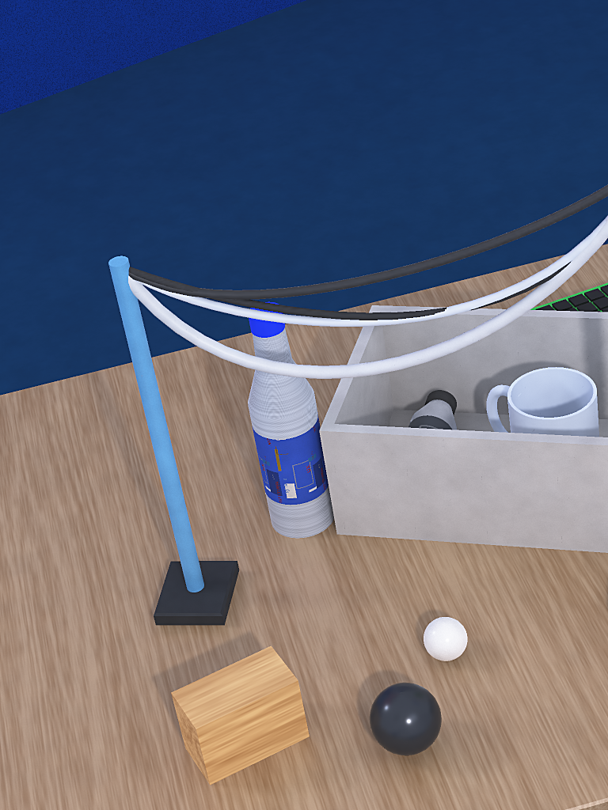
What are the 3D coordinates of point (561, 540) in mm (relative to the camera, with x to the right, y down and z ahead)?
(227, 120, 1568)

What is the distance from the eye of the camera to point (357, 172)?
3829 millimetres

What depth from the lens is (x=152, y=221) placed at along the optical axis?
378.5 centimetres

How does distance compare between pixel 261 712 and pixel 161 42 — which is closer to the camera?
pixel 261 712

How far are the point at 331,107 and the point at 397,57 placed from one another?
273 millimetres

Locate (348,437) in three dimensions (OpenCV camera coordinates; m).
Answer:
(0.039, 0.029, 1.561)

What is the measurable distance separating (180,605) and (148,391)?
0.222 metres

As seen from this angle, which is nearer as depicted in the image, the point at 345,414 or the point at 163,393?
the point at 345,414

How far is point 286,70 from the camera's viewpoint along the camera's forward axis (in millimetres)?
4295

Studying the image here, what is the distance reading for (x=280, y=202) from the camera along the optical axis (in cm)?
377.3

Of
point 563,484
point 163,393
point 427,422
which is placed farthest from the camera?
point 163,393

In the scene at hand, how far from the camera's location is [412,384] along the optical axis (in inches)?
68.83

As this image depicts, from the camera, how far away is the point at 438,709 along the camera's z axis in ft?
4.550

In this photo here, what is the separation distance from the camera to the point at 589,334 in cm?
165.8

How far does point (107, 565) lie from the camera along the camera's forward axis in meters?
1.646

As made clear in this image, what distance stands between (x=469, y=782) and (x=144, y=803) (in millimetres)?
256

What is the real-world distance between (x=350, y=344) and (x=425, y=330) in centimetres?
19.1

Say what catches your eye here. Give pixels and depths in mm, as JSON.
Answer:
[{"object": "bottle", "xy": [288, 440], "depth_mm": 1572}, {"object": "ball", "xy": [405, 719], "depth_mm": 1369}]
